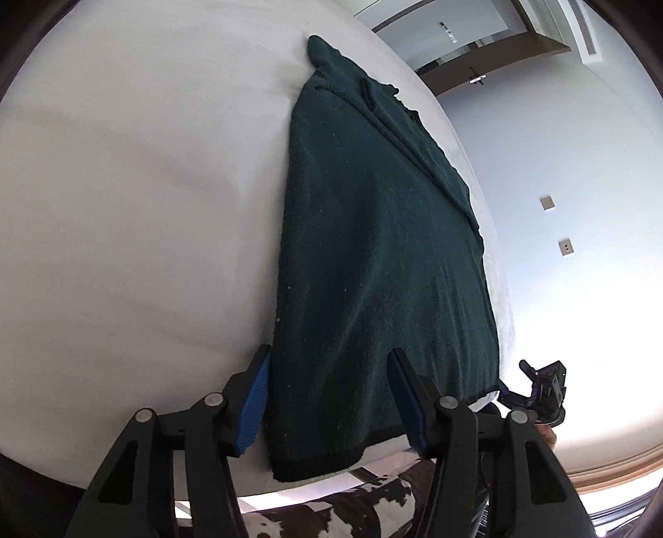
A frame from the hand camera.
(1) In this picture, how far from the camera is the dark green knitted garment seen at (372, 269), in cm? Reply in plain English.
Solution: The dark green knitted garment seen at (372, 269) lies at roughly 17.0 cm from the camera.
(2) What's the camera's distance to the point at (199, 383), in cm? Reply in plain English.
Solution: The range from the camera to the point at (199, 383) is 8.7 cm.
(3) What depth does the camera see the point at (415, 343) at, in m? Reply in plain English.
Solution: The camera is separated from the point at (415, 343) by 0.194 m.
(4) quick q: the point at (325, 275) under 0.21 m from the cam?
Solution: yes
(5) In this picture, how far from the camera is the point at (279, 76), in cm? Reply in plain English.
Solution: The camera is separated from the point at (279, 76) by 17.6 cm.
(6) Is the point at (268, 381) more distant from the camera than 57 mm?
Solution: yes
